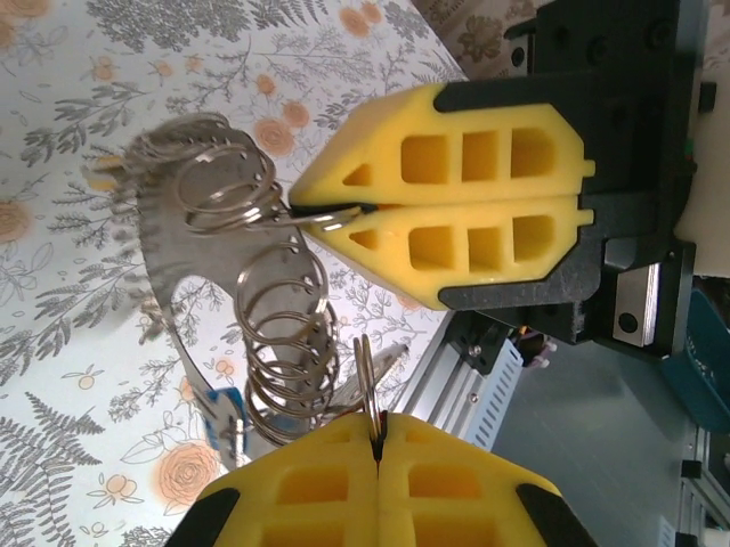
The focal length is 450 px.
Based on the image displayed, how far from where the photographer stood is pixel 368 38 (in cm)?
53.8

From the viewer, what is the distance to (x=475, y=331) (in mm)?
498

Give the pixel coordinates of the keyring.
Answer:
(285, 342)

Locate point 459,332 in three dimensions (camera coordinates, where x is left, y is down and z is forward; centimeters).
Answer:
(-9.8, 6.3, 48.5)

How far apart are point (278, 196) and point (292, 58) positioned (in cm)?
42.1

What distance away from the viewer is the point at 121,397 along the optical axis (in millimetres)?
293

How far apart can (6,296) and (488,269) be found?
11.93 inches

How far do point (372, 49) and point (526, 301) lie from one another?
0.513 meters

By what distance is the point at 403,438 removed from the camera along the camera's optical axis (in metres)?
0.079

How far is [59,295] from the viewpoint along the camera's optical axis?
11.32 inches

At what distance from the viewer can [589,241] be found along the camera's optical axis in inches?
4.05

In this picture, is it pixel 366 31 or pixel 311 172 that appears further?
pixel 366 31

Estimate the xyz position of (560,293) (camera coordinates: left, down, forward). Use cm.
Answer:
(-4.6, 0.5, 10.6)

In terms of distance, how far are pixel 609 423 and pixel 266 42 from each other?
64.6 centimetres

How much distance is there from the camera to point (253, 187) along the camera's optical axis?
3.83 inches

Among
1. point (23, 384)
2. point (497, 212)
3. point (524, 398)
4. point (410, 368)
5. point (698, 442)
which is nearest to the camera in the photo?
point (497, 212)

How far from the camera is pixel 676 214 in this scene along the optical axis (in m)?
0.116

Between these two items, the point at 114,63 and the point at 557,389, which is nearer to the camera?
the point at 114,63
